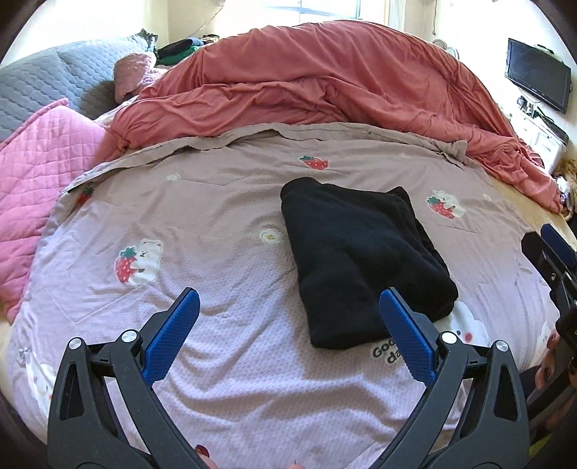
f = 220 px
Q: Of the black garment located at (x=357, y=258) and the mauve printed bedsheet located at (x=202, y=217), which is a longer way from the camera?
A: mauve printed bedsheet
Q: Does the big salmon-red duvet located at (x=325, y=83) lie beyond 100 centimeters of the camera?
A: No.
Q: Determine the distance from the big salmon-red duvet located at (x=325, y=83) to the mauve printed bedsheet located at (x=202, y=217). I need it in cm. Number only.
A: 52.5
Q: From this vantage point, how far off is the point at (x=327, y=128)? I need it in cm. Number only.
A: 56.0
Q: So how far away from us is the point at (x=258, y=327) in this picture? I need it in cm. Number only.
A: 22.7
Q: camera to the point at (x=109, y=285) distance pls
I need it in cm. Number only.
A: 24.7
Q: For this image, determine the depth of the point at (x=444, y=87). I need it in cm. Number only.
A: 60.3
